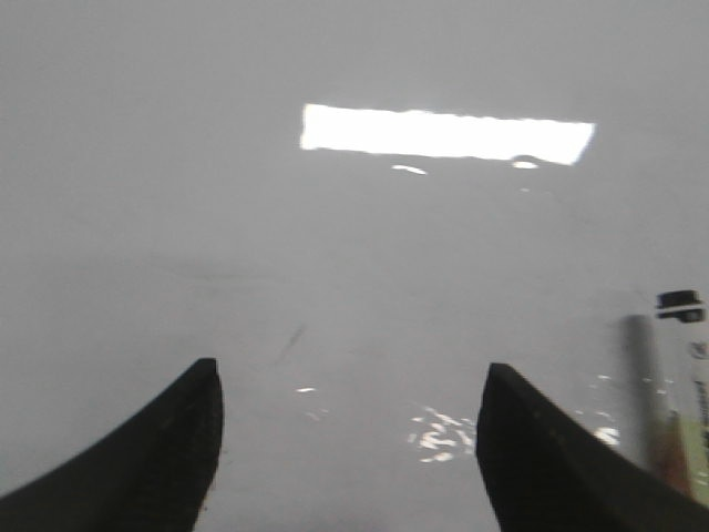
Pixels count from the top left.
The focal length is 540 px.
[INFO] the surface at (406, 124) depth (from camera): 203 mm
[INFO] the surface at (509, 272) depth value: 200 mm
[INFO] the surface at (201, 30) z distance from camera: 196 mm
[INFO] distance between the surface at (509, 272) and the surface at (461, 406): 51 mm
